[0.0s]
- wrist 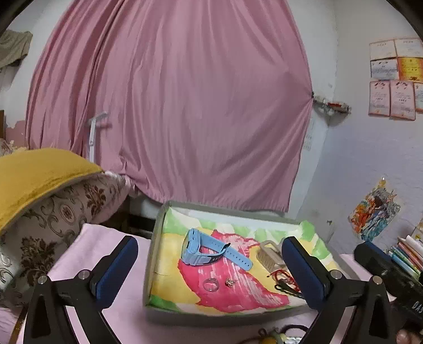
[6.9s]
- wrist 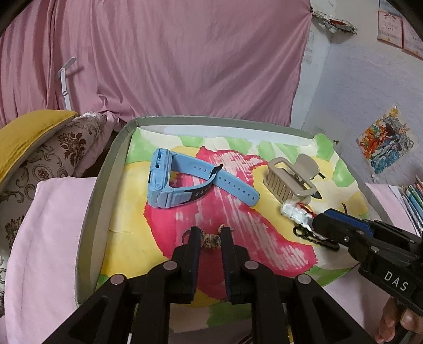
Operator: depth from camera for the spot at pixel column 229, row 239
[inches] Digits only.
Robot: 3.8
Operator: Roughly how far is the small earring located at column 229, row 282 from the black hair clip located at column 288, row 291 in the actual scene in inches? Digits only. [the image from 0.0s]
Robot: 3.5
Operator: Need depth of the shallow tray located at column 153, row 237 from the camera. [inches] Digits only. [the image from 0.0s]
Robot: 8.4
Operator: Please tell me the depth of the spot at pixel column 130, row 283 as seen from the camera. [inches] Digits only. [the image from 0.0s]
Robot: 6.2
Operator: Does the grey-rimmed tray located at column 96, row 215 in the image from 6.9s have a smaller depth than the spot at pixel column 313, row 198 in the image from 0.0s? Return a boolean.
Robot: True
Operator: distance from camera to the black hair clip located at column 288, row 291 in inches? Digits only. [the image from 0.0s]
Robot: 7.3
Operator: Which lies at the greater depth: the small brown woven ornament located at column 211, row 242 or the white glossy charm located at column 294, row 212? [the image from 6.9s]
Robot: white glossy charm
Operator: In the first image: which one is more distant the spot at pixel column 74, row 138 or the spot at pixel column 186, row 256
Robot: spot at pixel column 74, row 138
